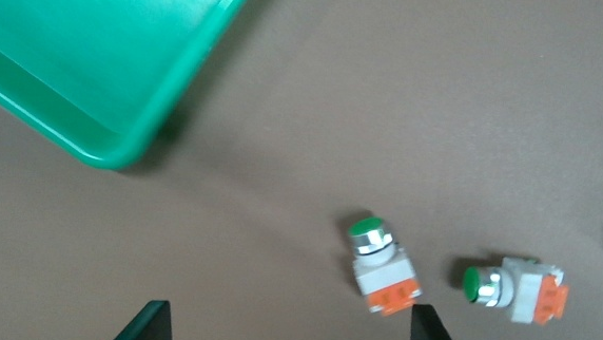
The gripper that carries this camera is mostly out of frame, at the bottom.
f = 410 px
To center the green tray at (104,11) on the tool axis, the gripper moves 132 millimetres left and 161 millimetres up.
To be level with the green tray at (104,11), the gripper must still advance 121 millimetres.
